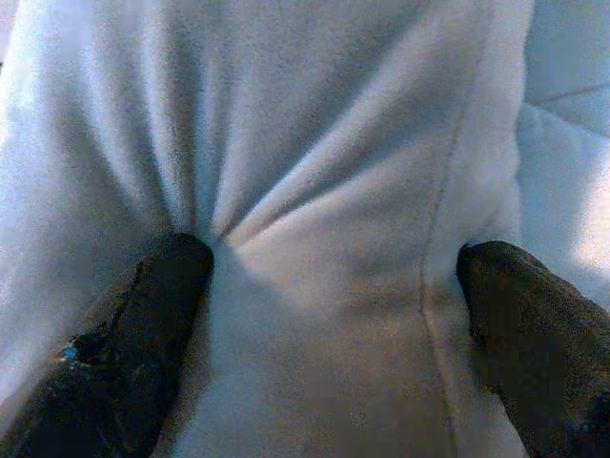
Compute the depth of pixel (x=67, y=276) in camera coordinates. Use centimeters. Return JSON.
Answer:
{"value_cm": 8.9}
Estimate the distance from the camera to pixel (x=117, y=34). Use centimeters. Return JSON.
Answer:
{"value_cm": 8.1}
what is distance of pixel (x=426, y=127) to the camera
Use centimeters. Return JSON.
Answer:
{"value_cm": 7.6}
Is the separation between pixel (x=335, y=370) and the camera under 6.7 cm? Return JSON.
Answer:
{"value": false}
Where along the depth axis is pixel (x=417, y=79), counting from the camera? Use centimeters. Return JSON.
Answer:
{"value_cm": 7.2}
